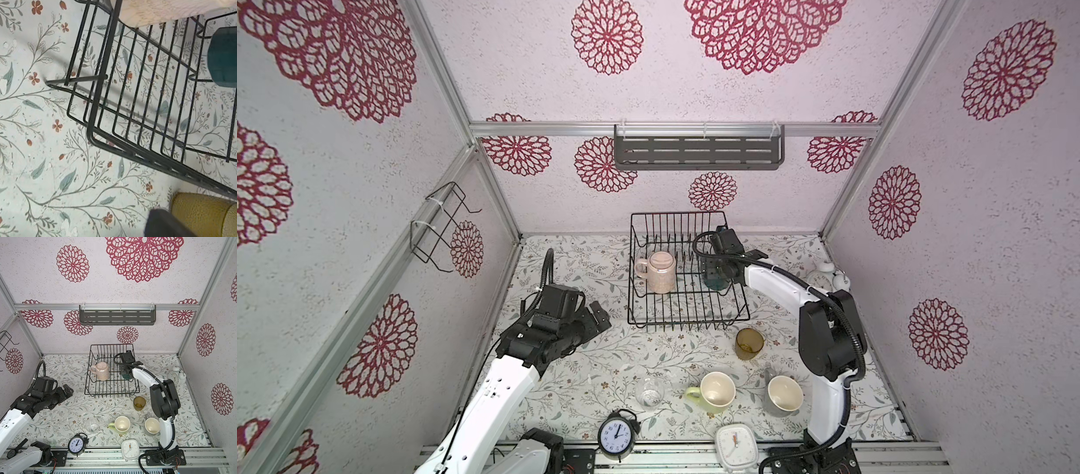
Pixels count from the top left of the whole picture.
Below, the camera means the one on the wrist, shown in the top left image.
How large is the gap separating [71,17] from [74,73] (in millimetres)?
67

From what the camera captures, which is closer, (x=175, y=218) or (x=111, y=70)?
(x=175, y=218)

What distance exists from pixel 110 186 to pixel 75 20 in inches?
8.51

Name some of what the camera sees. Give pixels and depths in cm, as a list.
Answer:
- dark teal mug (234, 64): 41.9 cm

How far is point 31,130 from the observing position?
29.8 cm

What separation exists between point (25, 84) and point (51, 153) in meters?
0.09

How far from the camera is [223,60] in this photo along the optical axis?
0.42m

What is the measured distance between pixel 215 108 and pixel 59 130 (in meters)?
0.35

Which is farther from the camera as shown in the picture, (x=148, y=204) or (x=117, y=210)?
(x=148, y=204)

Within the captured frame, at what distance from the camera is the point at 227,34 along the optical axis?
1.394ft

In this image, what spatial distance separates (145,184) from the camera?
17.86 inches

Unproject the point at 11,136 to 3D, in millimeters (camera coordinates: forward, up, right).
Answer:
(279, -21, -115)

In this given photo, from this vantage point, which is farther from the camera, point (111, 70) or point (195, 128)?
point (195, 128)

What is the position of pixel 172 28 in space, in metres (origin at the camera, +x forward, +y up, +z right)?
(0.478, 0.140, 0.084)

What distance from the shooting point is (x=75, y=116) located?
34.4cm

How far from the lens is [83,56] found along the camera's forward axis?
34.5 cm

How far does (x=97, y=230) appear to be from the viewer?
15.16 inches

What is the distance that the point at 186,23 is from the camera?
0.50 metres
